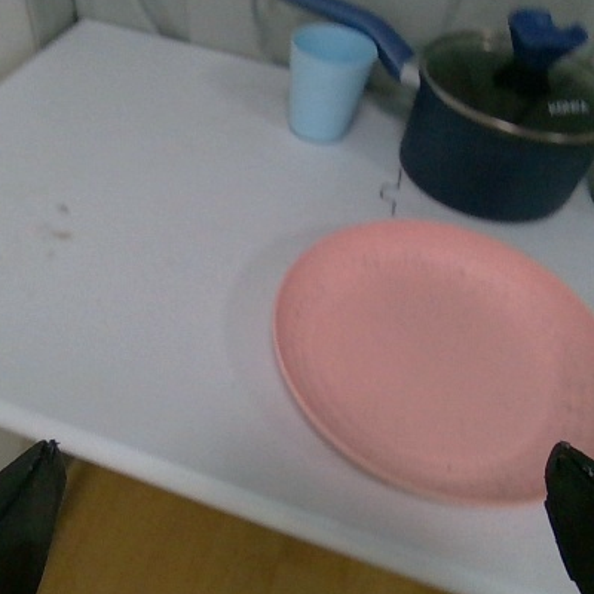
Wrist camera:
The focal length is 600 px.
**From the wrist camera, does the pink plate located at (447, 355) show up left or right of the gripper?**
Right.

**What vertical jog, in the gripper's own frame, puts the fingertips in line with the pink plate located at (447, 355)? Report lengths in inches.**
Down: 6.1 in.

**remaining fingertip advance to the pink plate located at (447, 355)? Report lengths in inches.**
10.4 in.

